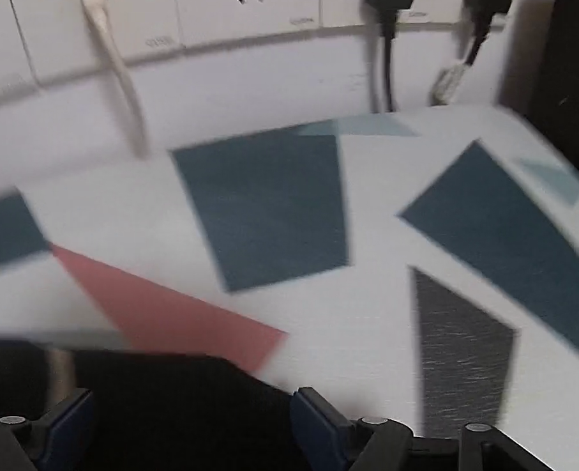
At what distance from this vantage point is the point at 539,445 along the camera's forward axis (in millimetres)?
169

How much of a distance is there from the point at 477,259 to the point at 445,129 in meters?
0.12

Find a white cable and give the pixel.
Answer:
(115, 62)

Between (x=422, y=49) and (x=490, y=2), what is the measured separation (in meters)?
0.07

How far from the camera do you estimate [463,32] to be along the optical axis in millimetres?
318

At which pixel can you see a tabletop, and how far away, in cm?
[396,171], 28.2 cm

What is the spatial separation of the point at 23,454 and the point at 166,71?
0.791 feet

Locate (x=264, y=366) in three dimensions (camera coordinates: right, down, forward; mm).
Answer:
(-9, 53, 191)

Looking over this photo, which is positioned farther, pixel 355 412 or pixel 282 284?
pixel 282 284

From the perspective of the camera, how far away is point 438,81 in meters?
0.34

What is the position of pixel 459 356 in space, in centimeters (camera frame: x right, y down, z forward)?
(7.7, 5.1, 19.8)

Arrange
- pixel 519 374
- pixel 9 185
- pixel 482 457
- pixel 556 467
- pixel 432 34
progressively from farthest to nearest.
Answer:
pixel 432 34 > pixel 9 185 > pixel 519 374 > pixel 556 467 > pixel 482 457

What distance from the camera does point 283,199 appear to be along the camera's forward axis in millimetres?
262

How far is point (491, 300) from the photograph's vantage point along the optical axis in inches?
8.65

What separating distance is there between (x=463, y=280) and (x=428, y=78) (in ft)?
0.58

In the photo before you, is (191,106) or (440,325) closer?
(440,325)

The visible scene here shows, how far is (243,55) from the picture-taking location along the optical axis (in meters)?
0.28

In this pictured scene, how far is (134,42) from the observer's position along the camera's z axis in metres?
0.24

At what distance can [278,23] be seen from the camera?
27.0 centimetres
